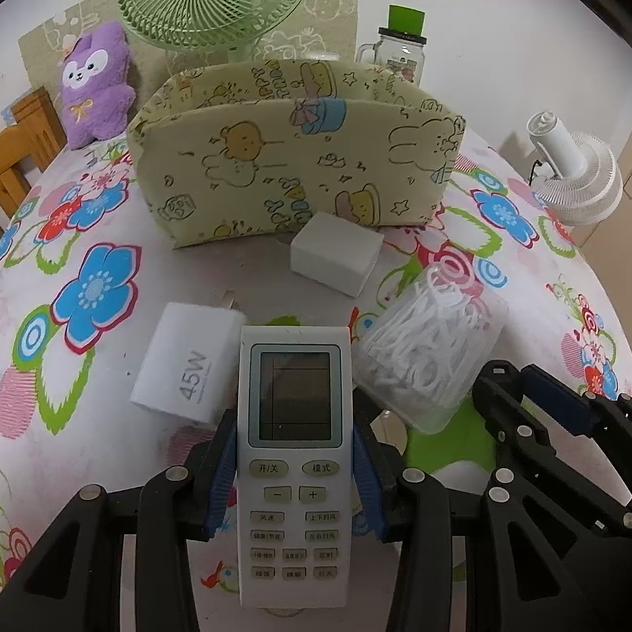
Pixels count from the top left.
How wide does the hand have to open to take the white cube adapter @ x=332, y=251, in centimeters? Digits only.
4.8
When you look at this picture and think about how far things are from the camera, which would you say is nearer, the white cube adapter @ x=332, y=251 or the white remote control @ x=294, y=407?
white remote control
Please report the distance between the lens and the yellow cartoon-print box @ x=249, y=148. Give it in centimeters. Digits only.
13.0
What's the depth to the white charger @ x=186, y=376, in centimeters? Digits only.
12.6
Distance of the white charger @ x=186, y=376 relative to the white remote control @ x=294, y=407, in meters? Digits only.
0.052
